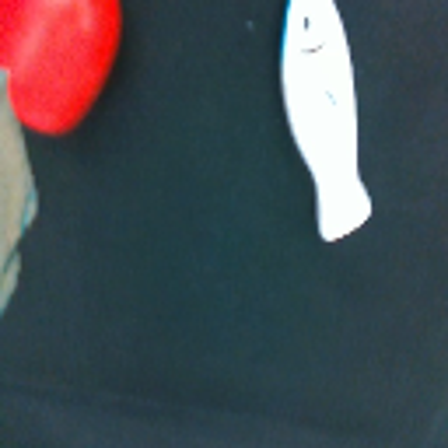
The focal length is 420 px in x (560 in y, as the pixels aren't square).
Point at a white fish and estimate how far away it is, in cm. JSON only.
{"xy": [316, 89], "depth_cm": 20.9}
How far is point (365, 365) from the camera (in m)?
0.269
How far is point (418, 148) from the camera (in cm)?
22.5
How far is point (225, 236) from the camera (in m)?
0.240
